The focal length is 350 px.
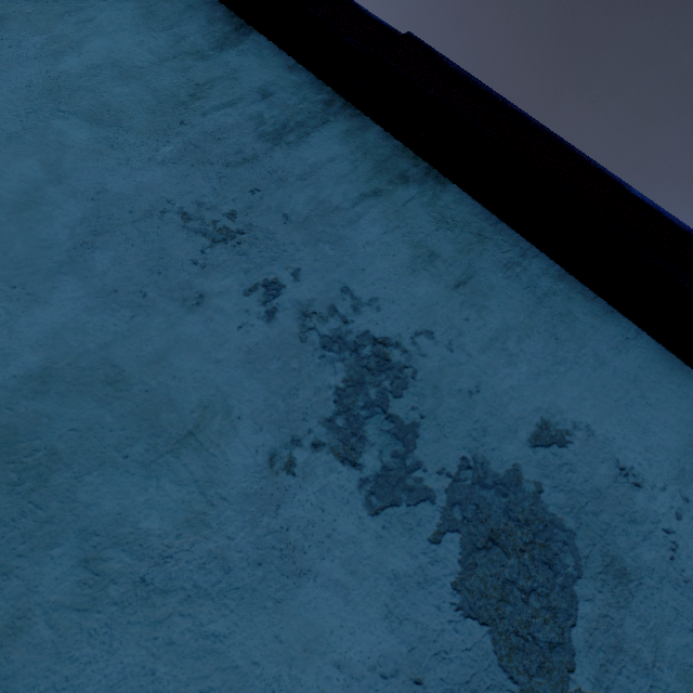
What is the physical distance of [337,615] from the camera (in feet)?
1.82

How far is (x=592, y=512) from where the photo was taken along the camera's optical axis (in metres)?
0.65

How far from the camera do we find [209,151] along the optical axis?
924 millimetres

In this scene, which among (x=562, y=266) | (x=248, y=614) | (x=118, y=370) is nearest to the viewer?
(x=248, y=614)

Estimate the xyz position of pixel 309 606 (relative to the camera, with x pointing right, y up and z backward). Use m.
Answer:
(-0.06, -0.42, -0.55)

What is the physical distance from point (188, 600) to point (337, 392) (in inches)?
16.2

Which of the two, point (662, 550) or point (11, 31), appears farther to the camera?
point (11, 31)

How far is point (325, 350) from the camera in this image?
0.73 metres

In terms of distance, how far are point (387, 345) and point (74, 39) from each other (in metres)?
1.35

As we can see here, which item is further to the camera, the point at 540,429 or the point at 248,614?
the point at 540,429

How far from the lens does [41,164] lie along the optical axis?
86cm

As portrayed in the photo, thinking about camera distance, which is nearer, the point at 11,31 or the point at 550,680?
the point at 550,680

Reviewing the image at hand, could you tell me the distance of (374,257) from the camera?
0.84 m

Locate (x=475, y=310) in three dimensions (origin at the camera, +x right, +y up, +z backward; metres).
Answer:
(0.30, 0.08, -0.80)

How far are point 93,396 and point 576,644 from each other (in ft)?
3.09

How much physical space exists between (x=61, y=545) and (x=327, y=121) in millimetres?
1149

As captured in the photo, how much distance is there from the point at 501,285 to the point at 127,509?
0.89 meters

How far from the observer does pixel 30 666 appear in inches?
19.6

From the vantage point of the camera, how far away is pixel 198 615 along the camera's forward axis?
538 millimetres

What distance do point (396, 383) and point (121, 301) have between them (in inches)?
23.8

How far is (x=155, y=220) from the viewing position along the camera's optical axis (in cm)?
82

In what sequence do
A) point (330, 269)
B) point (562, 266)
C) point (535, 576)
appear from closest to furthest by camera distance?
1. point (535, 576)
2. point (330, 269)
3. point (562, 266)

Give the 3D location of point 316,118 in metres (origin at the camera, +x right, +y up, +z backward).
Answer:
(-0.09, 0.67, -1.01)
